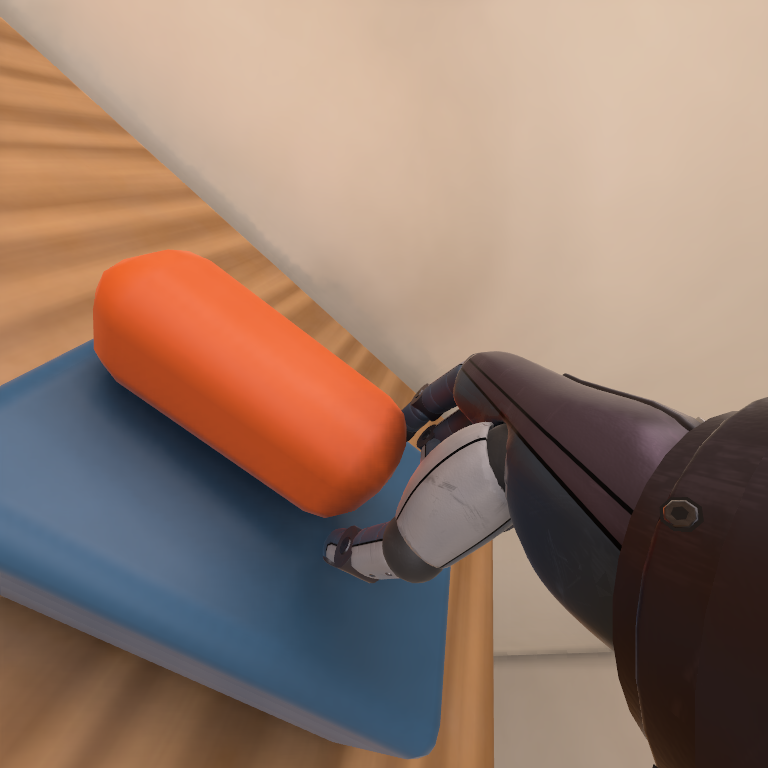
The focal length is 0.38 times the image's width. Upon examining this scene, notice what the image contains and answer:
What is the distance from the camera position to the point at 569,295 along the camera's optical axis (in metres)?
0.384

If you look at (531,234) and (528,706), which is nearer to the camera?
(531,234)

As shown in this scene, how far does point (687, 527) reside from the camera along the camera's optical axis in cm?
3.5

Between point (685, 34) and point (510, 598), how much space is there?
997mm

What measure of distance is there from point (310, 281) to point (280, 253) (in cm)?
5.4

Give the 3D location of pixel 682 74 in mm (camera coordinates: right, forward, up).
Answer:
(249, 267, 258)

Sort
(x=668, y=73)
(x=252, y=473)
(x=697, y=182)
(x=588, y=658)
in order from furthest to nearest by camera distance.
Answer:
(x=588, y=658) > (x=697, y=182) > (x=668, y=73) > (x=252, y=473)

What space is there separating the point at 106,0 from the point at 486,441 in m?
0.592

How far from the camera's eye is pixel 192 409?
0.379 ft

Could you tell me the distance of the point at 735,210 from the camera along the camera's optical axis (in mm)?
305

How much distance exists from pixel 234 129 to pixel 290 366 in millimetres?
421

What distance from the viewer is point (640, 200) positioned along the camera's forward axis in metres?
0.319

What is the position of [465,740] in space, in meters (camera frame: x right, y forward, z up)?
(0.062, 0.243, -0.270)

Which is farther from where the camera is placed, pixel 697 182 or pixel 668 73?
pixel 697 182

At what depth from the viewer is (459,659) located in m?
0.276

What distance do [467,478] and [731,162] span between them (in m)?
0.425

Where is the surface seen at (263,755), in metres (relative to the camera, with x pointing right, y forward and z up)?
(-0.064, 0.170, -0.197)

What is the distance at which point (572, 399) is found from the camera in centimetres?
6.5

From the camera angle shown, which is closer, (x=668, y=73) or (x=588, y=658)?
(x=668, y=73)

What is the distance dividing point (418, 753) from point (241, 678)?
0.089 metres

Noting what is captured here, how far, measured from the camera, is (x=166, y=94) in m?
0.376

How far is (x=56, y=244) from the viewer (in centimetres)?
24.1

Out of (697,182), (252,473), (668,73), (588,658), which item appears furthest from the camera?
(588,658)
